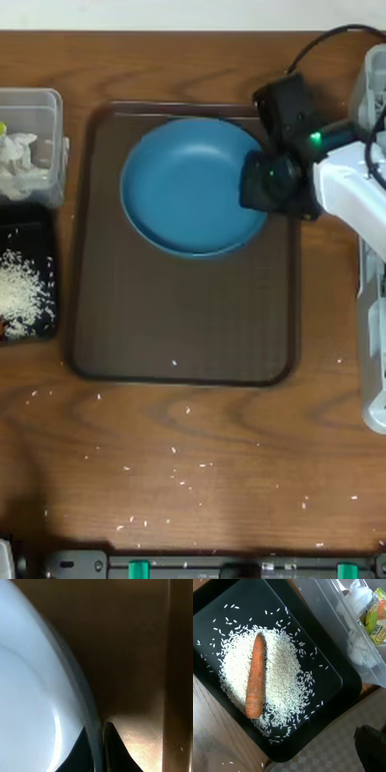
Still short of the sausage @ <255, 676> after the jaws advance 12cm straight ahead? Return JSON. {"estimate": true}
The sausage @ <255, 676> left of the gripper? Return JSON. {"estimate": true}
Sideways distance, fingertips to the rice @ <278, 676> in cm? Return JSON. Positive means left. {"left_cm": -1.7}
